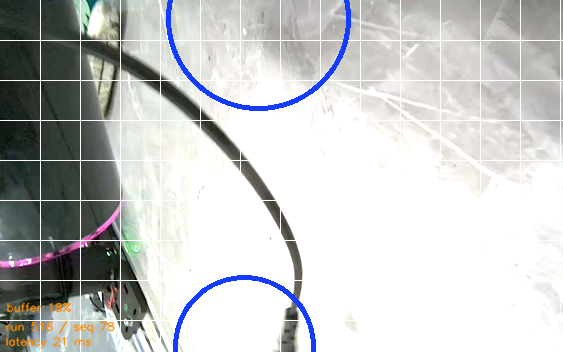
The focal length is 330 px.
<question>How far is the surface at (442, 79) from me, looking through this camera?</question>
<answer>The surface at (442, 79) sits about 8.1 in away.</answer>
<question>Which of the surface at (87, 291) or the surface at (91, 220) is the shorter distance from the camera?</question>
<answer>That would be the surface at (91, 220).</answer>
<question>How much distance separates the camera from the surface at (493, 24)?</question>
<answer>That's 7.6 in.</answer>
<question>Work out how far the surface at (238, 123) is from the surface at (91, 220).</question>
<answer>Best guess: 7.2 in.</answer>
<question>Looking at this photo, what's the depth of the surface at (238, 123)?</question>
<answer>Looks like 12.2 in.</answer>
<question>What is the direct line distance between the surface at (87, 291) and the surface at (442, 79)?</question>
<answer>Somewhere around 18.1 in.</answer>
